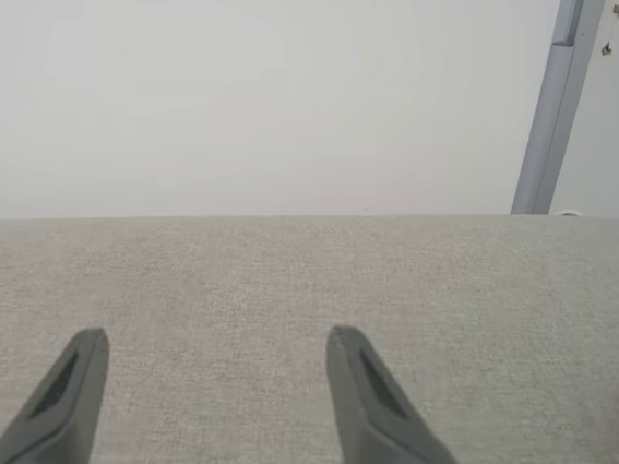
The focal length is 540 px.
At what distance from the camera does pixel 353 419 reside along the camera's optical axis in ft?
0.30

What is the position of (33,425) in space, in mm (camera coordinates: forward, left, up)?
(73, 41, -29)

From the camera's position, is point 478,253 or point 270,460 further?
point 478,253

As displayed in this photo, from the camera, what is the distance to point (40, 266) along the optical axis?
331 mm

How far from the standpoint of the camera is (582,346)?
11.59 inches

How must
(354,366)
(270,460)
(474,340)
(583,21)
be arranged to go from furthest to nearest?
(583,21) → (474,340) → (270,460) → (354,366)

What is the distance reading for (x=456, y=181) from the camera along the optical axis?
24.23 inches

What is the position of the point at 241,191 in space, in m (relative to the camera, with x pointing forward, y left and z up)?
(0.597, 0.076, 0.045)

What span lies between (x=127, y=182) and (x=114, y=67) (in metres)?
0.13

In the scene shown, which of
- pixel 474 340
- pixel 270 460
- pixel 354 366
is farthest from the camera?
pixel 474 340

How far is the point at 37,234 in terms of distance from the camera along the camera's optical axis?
1.243 ft

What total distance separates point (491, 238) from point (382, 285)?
107 millimetres

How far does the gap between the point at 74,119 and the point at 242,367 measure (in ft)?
1.30

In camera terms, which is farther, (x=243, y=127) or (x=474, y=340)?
(x=243, y=127)

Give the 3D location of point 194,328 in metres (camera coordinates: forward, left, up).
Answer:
(0.283, 0.062, -0.052)

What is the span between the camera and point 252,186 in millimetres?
594

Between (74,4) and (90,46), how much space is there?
0.04 meters

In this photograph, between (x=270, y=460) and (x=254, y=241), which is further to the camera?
(x=254, y=241)

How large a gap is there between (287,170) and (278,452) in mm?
404

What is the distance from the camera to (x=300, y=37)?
52.4 cm

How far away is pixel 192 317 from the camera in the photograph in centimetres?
29.0

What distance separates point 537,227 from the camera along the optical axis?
0.42 metres

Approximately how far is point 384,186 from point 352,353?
0.52 metres
